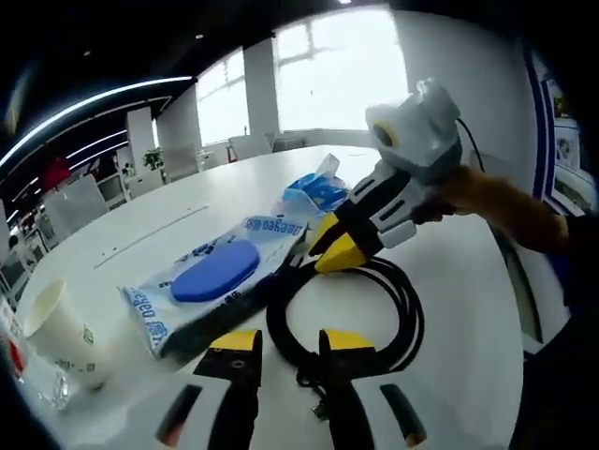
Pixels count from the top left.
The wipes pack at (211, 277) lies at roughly 6.8 inches from the camera.
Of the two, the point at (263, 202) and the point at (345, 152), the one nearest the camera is the point at (263, 202).
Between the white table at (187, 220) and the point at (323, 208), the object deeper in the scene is the white table at (187, 220).
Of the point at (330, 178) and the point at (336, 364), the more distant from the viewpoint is the point at (330, 178).
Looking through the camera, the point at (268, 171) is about 26.9 inches away.
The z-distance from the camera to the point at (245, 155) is 60.8 inches.
